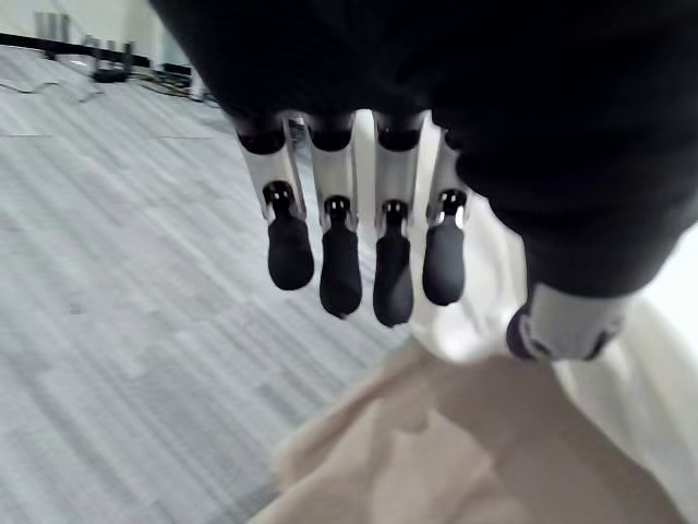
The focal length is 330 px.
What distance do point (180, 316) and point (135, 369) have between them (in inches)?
6.40

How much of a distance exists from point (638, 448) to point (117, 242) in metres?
1.074

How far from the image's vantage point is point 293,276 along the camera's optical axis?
0.117 metres

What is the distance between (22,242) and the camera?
76.4cm

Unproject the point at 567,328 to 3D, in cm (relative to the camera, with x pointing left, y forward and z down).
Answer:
(-5.6, 8.8, 1.5)

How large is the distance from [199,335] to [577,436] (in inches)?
29.98

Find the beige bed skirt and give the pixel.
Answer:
[436,459]

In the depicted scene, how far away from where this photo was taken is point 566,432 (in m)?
0.215

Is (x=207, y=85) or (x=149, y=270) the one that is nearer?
(x=207, y=85)

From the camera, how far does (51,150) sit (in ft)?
3.465

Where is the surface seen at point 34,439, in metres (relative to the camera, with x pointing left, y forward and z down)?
(0.505, 0.509, 0.263)

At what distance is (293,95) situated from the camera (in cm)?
7.3

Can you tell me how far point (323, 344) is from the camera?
911 millimetres

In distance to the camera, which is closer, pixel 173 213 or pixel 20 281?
pixel 20 281

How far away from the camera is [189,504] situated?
53.1cm

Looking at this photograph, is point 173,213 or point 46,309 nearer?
point 46,309

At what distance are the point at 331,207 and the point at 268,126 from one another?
3.8 cm

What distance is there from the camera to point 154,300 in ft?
2.612
